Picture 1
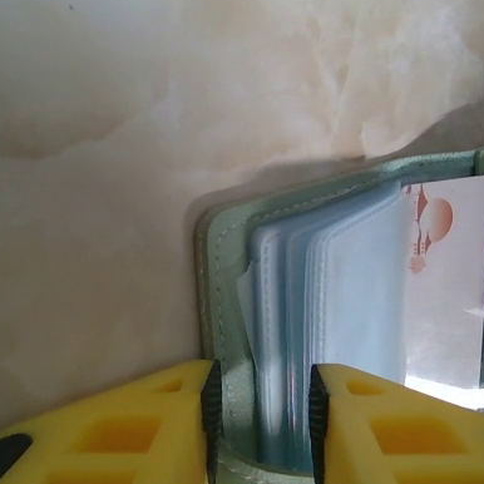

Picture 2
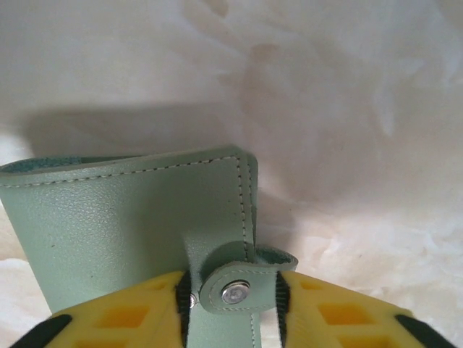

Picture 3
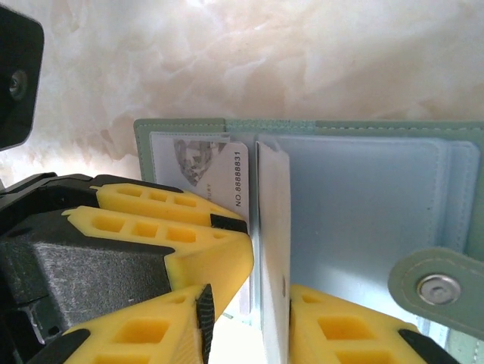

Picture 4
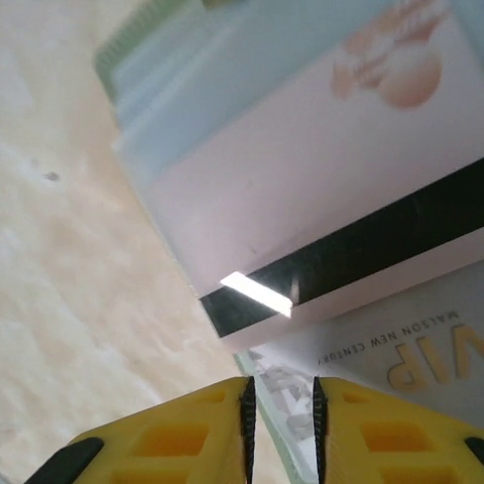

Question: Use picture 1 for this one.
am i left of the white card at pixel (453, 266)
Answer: Yes

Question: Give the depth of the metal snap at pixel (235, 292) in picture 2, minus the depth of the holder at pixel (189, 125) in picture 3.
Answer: -0.056 meters

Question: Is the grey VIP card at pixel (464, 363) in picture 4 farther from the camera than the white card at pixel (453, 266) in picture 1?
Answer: No

